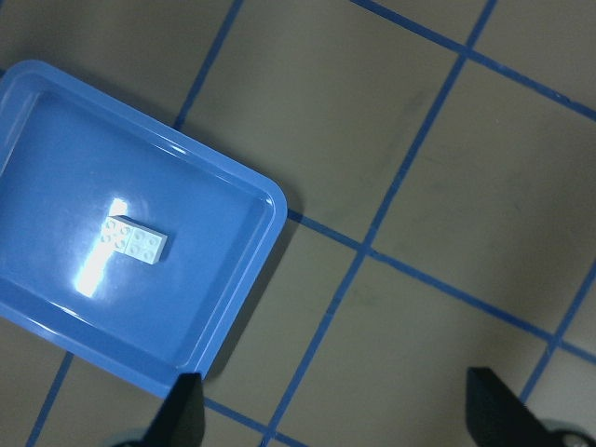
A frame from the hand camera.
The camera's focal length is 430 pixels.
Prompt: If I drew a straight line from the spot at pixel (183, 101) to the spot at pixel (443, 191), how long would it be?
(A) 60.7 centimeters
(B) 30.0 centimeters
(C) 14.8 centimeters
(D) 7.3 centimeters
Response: (B) 30.0 centimeters

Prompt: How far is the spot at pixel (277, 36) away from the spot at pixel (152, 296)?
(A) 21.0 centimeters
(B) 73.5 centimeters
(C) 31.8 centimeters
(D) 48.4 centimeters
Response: (C) 31.8 centimeters

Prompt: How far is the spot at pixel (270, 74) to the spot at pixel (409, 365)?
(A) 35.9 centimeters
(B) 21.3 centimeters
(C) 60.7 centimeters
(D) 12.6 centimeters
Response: (A) 35.9 centimeters

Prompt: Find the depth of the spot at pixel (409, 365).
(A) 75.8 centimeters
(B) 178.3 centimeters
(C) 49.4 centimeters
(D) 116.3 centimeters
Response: (C) 49.4 centimeters

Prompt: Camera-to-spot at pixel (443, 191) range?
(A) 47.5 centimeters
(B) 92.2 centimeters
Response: (A) 47.5 centimeters

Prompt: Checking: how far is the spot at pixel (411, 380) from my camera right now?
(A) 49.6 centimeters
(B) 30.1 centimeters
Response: (A) 49.6 centimeters

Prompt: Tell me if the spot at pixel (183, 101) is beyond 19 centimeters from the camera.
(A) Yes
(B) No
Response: (A) Yes

